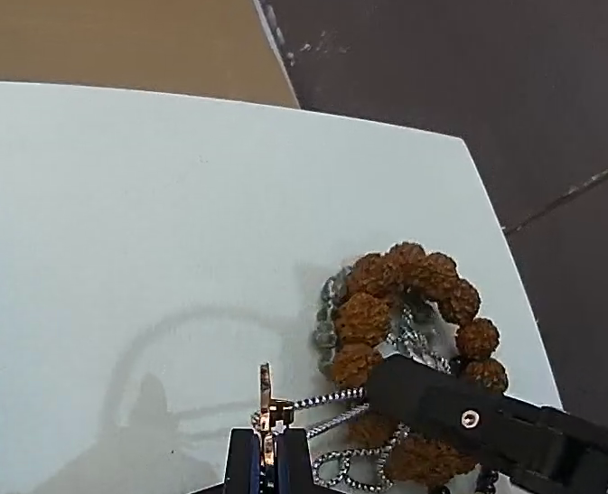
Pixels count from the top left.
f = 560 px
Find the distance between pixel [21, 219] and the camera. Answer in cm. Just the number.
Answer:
15.3
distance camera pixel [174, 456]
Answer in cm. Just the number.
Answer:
15.1
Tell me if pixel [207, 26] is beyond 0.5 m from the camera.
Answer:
Yes
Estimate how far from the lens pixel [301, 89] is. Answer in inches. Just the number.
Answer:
38.4
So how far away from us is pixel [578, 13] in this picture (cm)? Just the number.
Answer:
57.4
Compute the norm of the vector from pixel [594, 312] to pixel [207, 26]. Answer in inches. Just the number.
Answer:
30.6
